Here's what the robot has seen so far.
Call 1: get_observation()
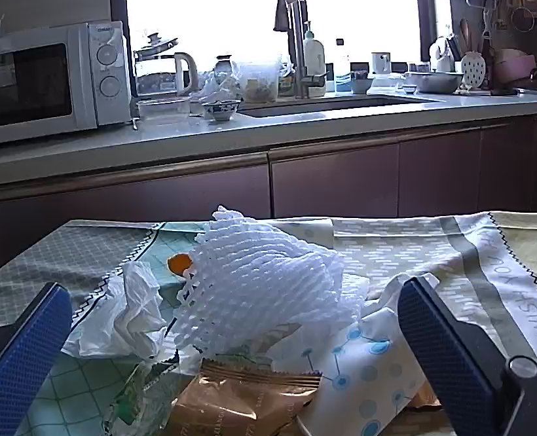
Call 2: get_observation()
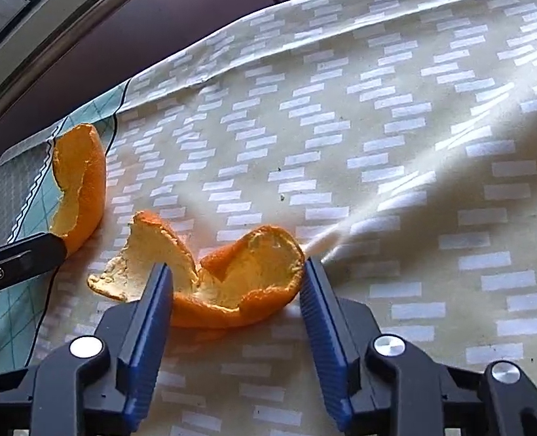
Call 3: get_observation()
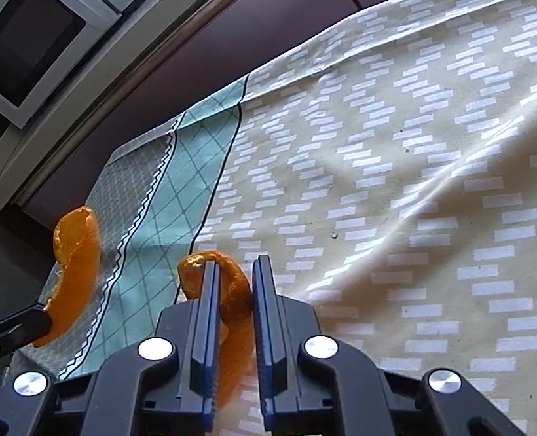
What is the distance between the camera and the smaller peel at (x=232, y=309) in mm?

Estimated at 128 mm.

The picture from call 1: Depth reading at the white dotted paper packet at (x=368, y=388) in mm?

Around 193 mm.

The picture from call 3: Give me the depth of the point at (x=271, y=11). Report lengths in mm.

549 mm from the camera.

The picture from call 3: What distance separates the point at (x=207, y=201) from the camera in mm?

Roughly 282 mm from the viewpoint.

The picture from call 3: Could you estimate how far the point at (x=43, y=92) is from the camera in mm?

755 mm or so.

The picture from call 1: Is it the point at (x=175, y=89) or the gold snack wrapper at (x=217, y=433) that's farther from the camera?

I think the point at (x=175, y=89).

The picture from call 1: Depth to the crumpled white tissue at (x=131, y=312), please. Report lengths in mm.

Around 273 mm.

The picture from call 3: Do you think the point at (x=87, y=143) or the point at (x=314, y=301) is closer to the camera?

Going with the point at (x=314, y=301).

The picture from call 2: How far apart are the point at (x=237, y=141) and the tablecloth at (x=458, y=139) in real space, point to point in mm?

I get 106 mm.

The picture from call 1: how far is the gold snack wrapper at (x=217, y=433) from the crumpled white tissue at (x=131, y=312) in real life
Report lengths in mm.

approx 120 mm

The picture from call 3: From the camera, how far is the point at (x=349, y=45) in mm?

Somewhere near 261 mm.

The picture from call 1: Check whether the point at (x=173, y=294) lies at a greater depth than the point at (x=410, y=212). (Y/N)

N

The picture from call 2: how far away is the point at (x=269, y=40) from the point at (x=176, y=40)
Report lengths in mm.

Best guess: 372 mm.

